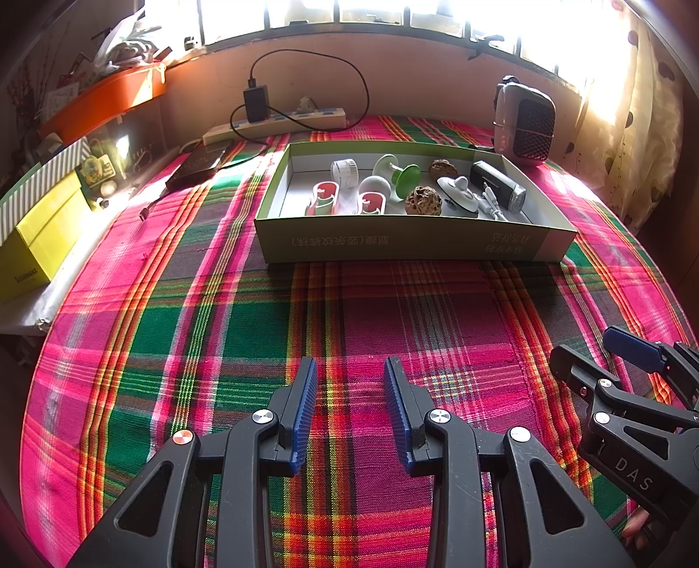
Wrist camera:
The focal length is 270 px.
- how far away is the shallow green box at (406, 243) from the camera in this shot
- 163 mm
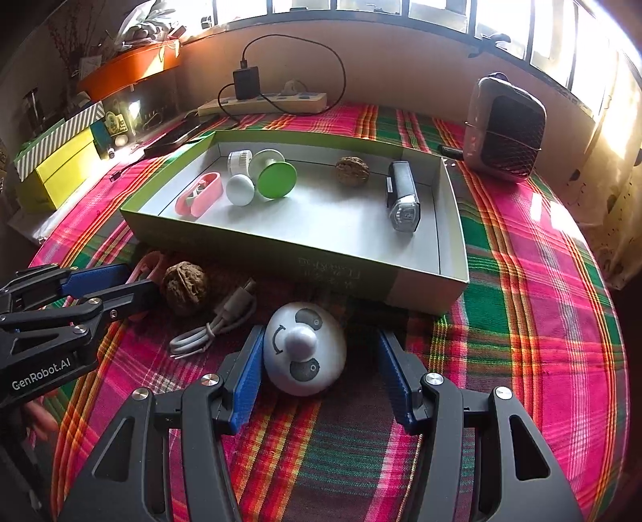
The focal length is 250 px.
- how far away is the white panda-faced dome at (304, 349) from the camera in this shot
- 99 mm
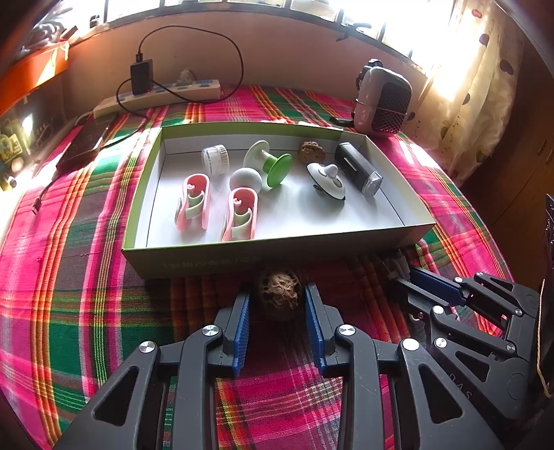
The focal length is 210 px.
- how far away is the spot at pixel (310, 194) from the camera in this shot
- 195 mm
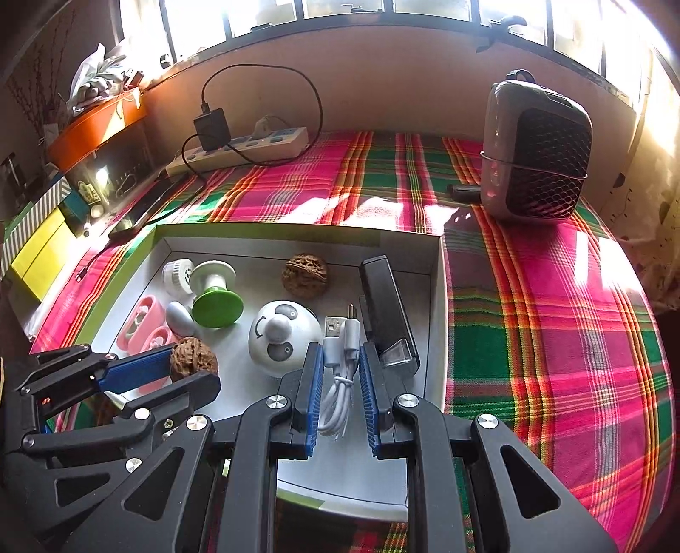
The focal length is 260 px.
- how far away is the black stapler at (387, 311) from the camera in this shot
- 126 mm
